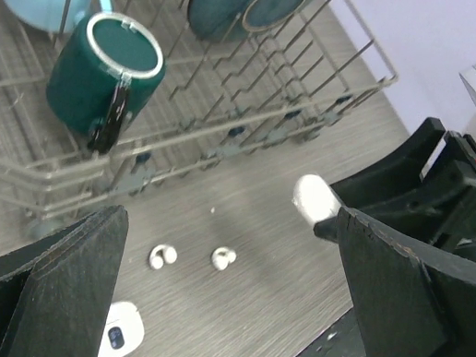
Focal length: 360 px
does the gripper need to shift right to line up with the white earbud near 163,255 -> no
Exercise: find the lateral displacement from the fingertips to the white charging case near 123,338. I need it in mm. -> 95 mm left
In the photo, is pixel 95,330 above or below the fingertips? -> below
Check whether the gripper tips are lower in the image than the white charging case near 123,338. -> no
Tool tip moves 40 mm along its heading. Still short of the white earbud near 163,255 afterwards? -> yes
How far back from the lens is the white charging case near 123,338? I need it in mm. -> approx. 304 mm
